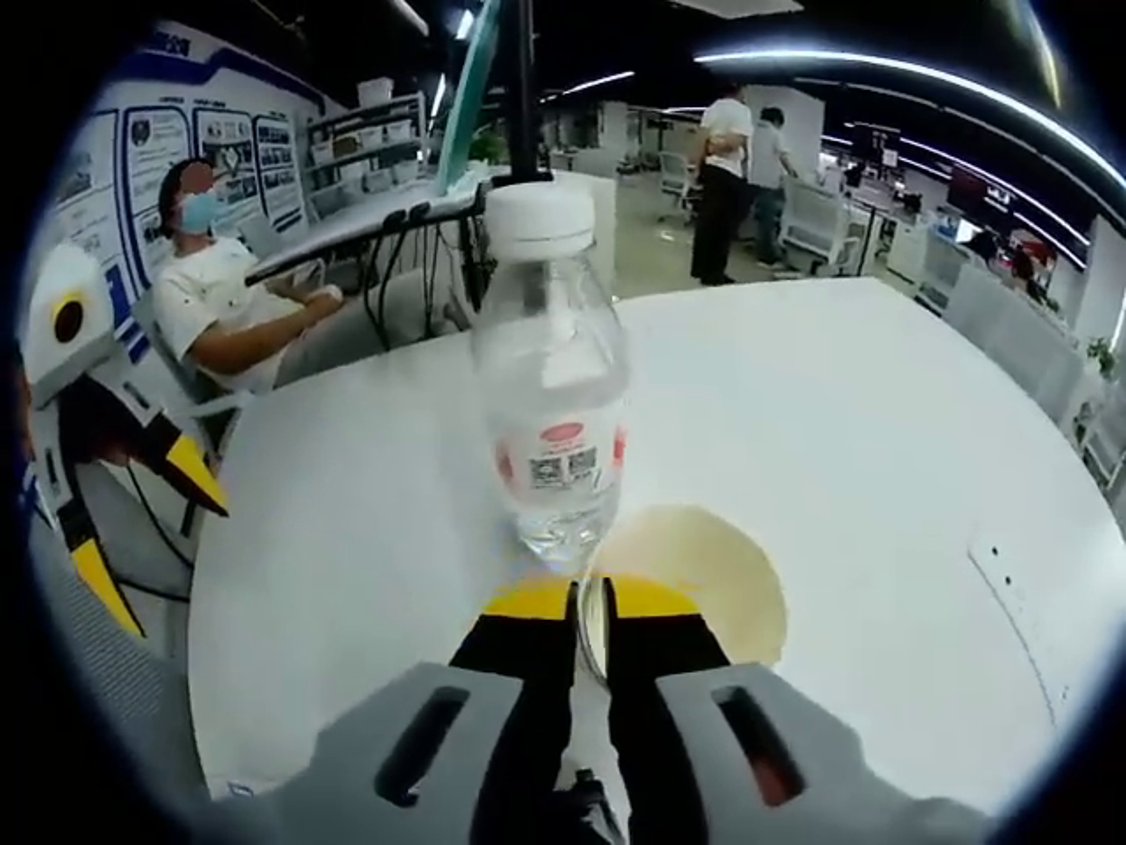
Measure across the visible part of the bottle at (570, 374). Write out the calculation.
True size ≈ 4.9 cm
Edges: (481, 390), (628, 364)
Apparent size = √((628 − 481)² + (390 − 364)²) = 149 px
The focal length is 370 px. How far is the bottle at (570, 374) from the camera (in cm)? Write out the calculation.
Depth = focal length × true size / apparent size = 370 × 4.9 / 149 = 12.2 cm
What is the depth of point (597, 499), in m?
0.149
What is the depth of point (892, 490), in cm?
20.8
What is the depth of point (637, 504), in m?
0.217
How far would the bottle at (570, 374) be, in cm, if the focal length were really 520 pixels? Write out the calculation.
Depth = focal length × true size / apparent size = 520 × 4.9 / 149 = 17.1 cm
